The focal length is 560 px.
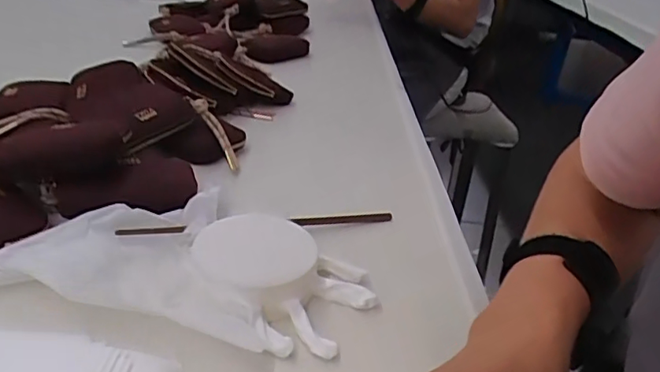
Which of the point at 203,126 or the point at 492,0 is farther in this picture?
the point at 492,0

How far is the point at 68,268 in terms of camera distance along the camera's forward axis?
0.398 m

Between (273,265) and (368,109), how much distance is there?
50.2cm

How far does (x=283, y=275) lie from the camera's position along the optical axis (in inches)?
15.68

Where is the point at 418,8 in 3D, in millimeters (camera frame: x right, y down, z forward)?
(184, -368, 1150)

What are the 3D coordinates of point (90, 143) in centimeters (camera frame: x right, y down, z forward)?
(-21.3, -3.8, 49.4)

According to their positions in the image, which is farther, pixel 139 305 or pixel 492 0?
pixel 492 0

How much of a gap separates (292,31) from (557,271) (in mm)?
846

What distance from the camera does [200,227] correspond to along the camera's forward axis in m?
0.446

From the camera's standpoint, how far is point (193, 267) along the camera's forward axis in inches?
16.26

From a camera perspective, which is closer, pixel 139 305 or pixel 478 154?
pixel 139 305

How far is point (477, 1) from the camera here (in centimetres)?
119.5

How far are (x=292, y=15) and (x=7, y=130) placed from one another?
26.43 inches

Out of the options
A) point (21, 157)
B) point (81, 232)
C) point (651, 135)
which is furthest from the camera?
point (21, 157)

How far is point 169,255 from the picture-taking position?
43.5 centimetres

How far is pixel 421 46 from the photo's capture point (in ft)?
3.969

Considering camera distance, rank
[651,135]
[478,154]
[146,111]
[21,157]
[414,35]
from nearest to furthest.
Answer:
[651,135] → [21,157] → [146,111] → [414,35] → [478,154]

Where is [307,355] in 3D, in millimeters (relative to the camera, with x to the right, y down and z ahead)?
(-15, 112, 369)

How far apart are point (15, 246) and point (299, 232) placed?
0.211 meters

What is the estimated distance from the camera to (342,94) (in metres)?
0.880

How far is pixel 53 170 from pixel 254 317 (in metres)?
0.240

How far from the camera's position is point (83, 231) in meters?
0.427

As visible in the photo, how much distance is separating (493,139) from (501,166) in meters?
0.209
